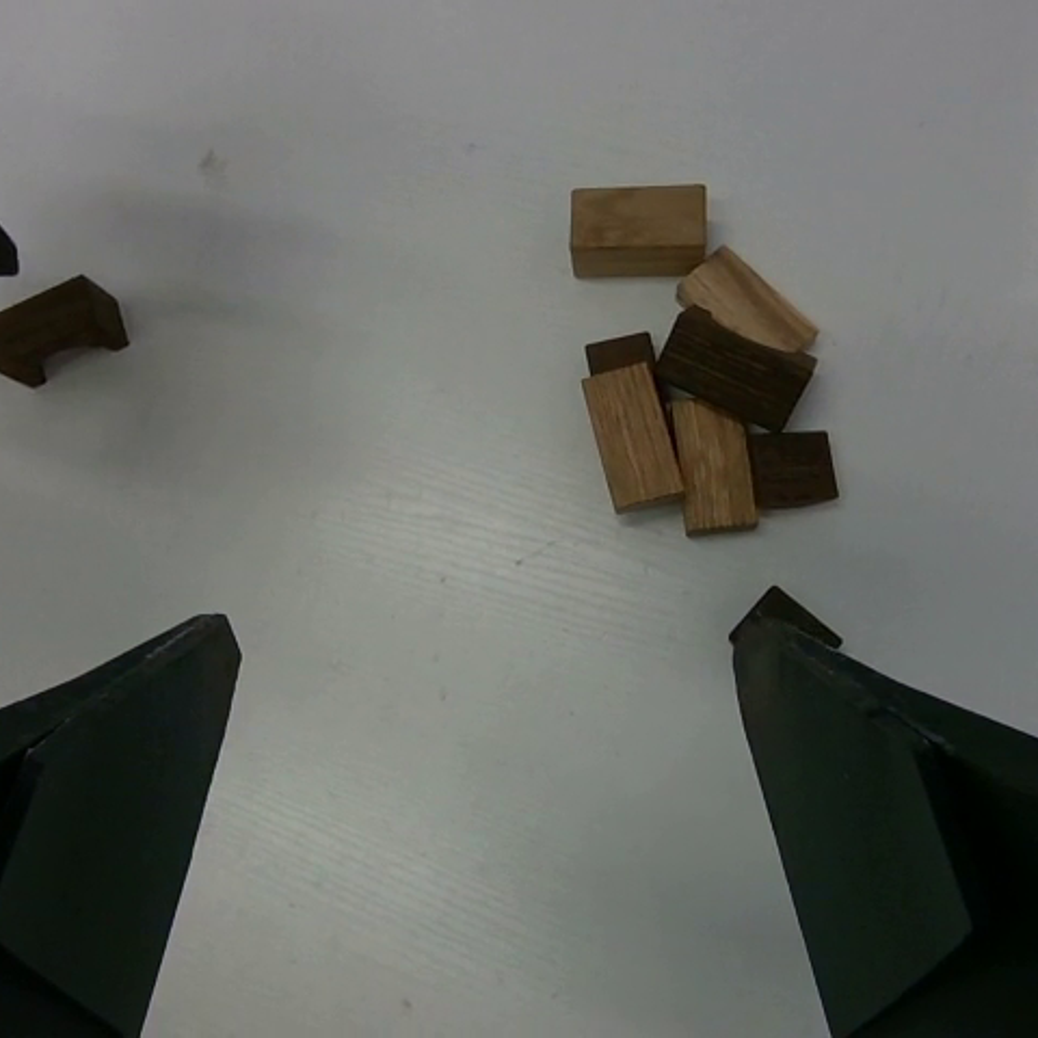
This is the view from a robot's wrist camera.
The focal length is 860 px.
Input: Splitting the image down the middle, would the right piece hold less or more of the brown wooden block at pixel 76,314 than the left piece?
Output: Less.
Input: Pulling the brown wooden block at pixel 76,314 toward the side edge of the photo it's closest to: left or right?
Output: Left.
